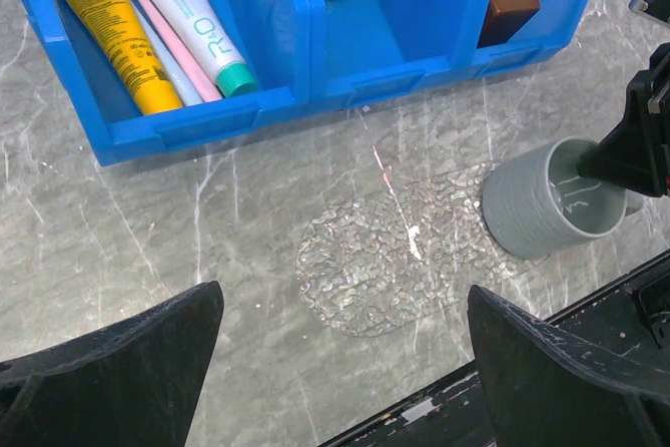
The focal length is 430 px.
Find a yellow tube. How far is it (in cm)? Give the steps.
Position in the image: (123, 34)
Edges: (111, 62), (146, 38)
Apparent size = sqrt((146 - 111)**2 + (62 - 38)**2) = 42 px
True size ~ 3.1 cm
Depth = focal length * true size / apparent size = 430 * 3.1 / 42 = 31.7 cm
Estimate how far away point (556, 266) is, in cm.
45.5
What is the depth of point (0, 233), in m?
0.288
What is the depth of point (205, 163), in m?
0.347
